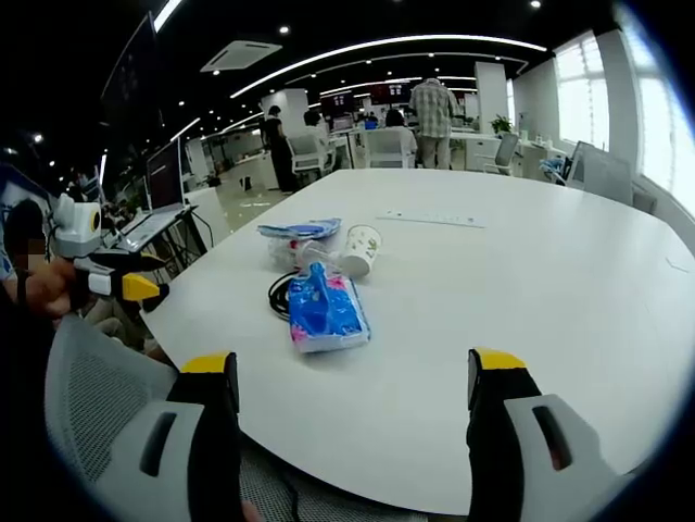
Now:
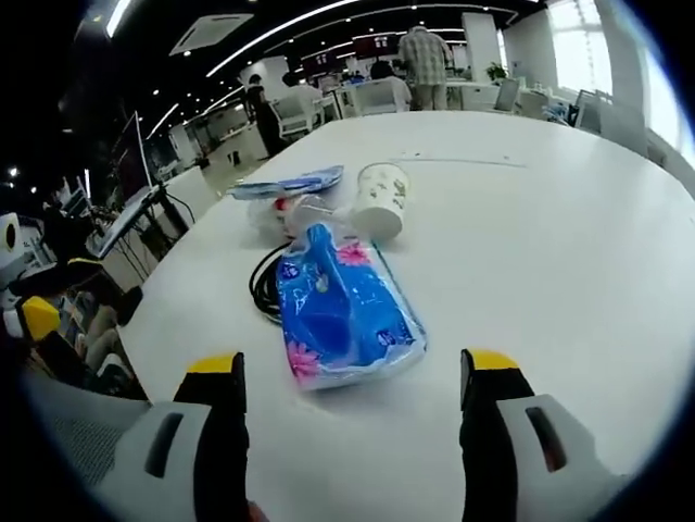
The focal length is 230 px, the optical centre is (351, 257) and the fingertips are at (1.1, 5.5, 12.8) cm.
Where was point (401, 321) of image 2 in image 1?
[357, 321]
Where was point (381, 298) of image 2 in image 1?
[347, 308]
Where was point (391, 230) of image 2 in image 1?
[362, 271]
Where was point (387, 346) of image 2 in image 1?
[346, 333]
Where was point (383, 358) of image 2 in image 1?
[343, 337]
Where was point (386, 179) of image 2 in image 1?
[363, 238]
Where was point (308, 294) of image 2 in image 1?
[307, 301]
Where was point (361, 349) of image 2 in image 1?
[331, 331]
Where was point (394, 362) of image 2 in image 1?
[349, 342]
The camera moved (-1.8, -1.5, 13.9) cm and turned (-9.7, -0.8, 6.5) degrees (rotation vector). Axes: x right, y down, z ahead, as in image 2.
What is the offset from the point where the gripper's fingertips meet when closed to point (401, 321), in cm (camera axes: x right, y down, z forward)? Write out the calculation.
Same point in image 1: (357, 321)
Lens distortion: small
Without the rotation = (357, 321) rotated by (9.7, 0.8, -6.5) degrees = (365, 279)
Shift in y = 279 - 321 = -42 px
Pixels from centre = 279 - 257 = 22 px
Depth = (focal length * move down - pixels from centre * move ahead) / shift = (230 * (-1.5) - 22 * 13.9) / (-42) = (-345 - 305.8) / (-42) = -650.8 / (-42) = 15.5 cm
Right of the camera: about 3.5 cm
Down from the camera: about 4.5 cm
From the fingertips = (right, down, depth) - fingertips = (3.5, 4.5, 15.5) - (1.1, 5.5, 12.8) = (2.4, -1.0, 2.7) cm
Would the fingertips close on that exact spot? no
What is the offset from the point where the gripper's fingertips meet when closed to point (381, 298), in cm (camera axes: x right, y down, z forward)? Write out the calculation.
Same point in image 1: (347, 308)
Lens distortion: small
Without the rotation = (347, 308) rotated by (9.7, 0.8, -6.5) degrees = (354, 268)
Shift in y = 268 - 298 = -30 px
Pixels from centre = 268 - 257 = 11 px
Depth = (focal length * move down - pixels from centre * move ahead) / shift = (230 * (-1.5) - 11 * 13.9) / (-30) = (-345 - 152.9) / (-30) = -497.9 / (-30) = 16.6 cm
Right of the camera = (x - centre x) * depth / focal length = (381 - 351) * 16.6 / 230 = 2.2 cm
Down from the camera = (y - centre y) * depth / focal length = (298 - 257) * 16.6 / 230 = 3.0 cm
From the fingertips = (right, down, depth) - fingertips = (2.2, 3.0, 16.6) - (1.1, 5.5, 12.8) = (1.1, -2.5, 3.8) cm
Would the fingertips close on that exact spot? no
